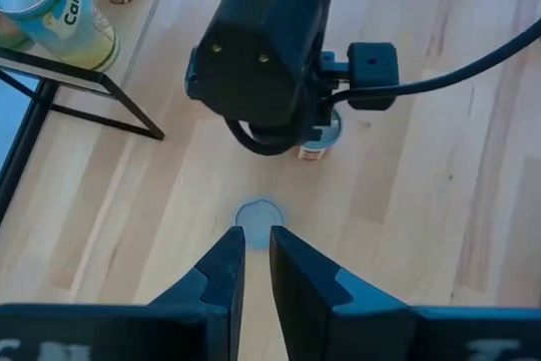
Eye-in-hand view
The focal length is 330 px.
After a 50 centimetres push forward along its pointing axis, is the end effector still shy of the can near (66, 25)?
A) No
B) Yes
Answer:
A
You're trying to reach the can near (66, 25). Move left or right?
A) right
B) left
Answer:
B
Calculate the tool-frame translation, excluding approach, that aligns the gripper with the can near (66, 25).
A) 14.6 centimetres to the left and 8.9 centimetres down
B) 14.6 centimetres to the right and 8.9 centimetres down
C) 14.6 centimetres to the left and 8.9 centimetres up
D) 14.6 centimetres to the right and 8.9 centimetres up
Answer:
C
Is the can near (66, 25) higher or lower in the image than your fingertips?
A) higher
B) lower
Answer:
A
